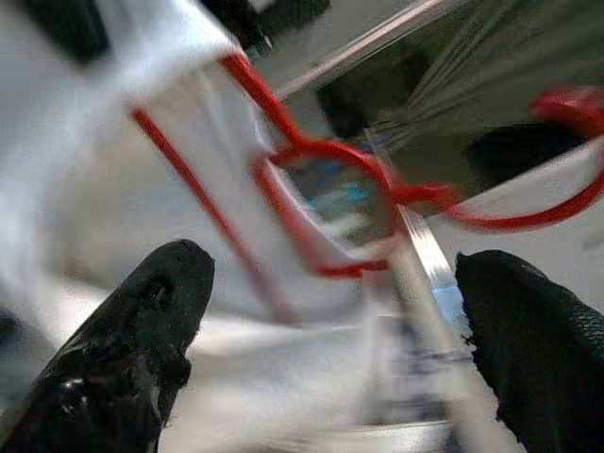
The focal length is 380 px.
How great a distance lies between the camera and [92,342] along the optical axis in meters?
0.061

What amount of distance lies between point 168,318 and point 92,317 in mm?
14

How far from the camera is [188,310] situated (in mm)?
87

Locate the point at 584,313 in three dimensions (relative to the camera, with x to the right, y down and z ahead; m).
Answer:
(0.051, 0.017, 0.068)

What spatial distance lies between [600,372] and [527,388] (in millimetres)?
15

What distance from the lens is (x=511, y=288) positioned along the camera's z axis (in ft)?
0.264

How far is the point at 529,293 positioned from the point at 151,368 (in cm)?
7.4

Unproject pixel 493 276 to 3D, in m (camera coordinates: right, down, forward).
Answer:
(0.044, 0.013, 0.087)

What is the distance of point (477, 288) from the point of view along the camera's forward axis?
9.3 centimetres

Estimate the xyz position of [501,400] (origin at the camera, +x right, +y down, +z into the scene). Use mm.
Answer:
(43, 38, 80)

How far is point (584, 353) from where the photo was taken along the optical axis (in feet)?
0.204

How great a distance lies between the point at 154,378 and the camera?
6.9 cm

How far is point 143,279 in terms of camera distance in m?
0.074

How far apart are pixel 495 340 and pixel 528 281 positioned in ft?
0.049

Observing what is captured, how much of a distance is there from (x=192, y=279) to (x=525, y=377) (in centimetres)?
7.3

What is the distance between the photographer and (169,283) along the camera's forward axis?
0.078 metres

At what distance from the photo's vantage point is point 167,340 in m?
0.076
